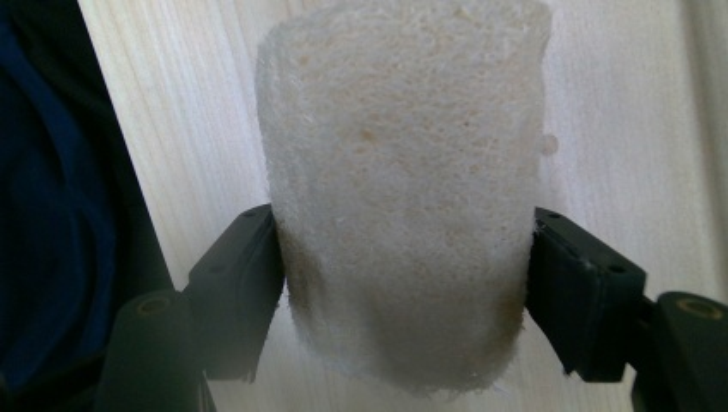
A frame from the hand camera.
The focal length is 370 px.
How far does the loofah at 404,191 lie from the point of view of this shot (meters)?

0.066 meters

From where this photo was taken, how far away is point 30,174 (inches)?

8.6 inches

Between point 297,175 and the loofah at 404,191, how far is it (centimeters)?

2.1 centimeters

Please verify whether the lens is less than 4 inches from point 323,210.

Yes

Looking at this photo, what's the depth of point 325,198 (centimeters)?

7.0 centimeters

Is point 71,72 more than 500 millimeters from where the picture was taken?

No

